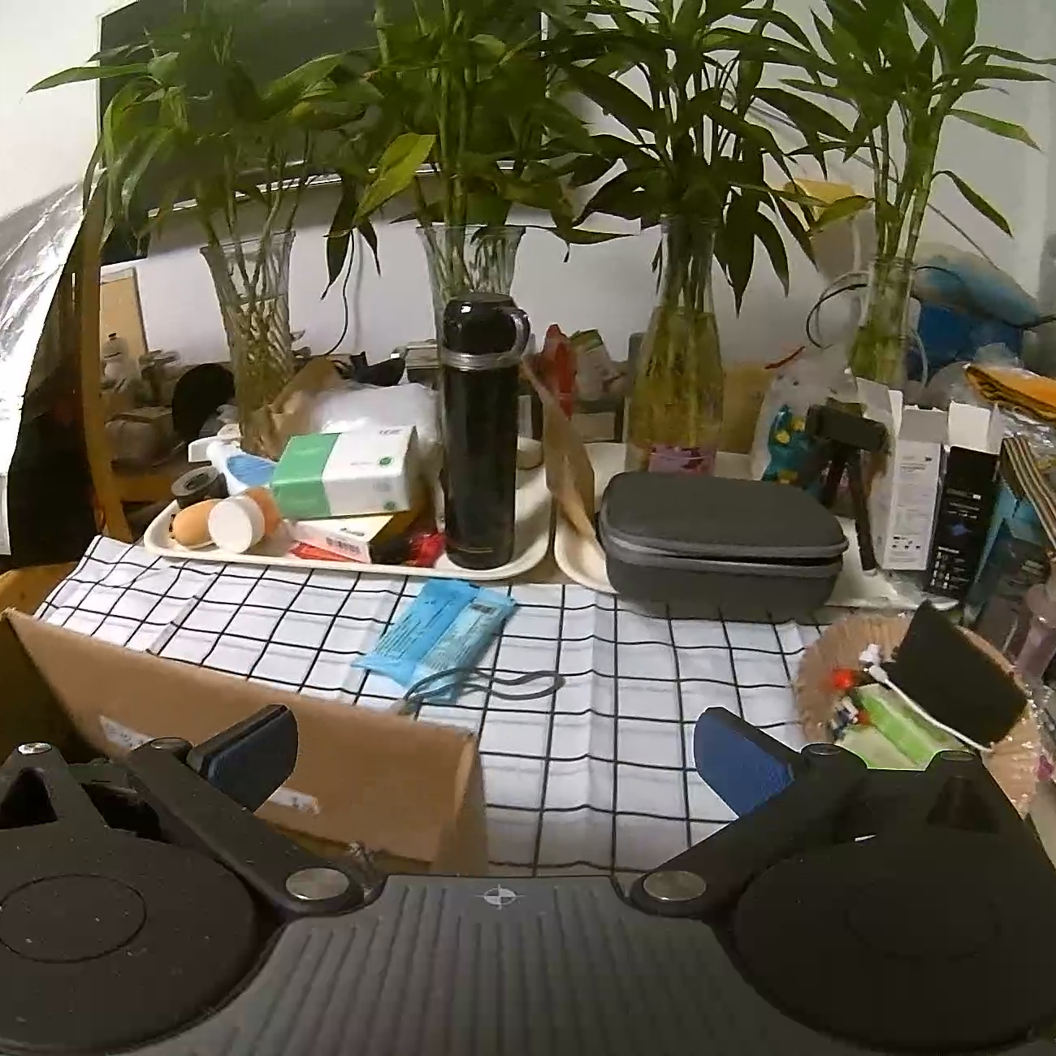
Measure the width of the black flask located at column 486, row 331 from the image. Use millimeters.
About 62 mm.

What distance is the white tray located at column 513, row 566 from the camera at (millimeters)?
About 556 mm.

